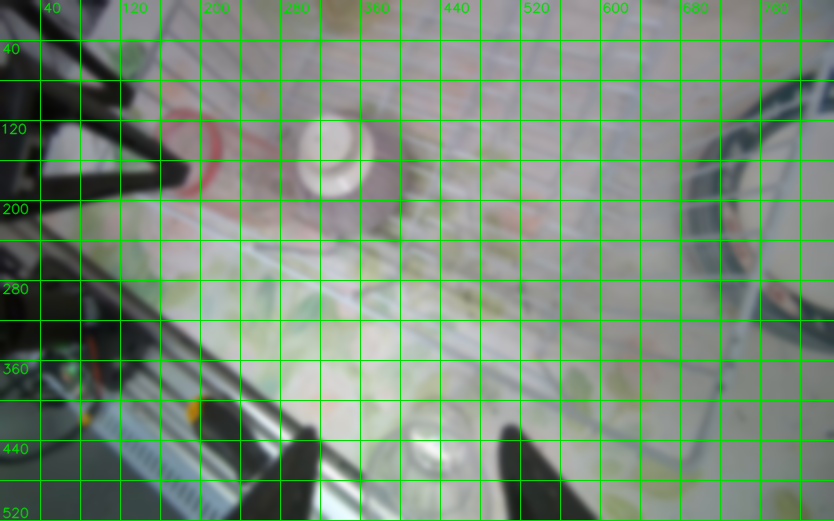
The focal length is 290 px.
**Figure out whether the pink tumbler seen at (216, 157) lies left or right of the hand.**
Left.

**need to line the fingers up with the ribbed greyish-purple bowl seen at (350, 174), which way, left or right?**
Left.

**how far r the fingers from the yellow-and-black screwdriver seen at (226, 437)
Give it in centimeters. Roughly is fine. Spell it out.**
Twenty-eight centimetres.

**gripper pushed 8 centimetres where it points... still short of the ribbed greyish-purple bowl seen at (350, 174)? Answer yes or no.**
Yes.

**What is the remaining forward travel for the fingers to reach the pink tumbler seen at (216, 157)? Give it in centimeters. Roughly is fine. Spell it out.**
Seventeen centimetres.

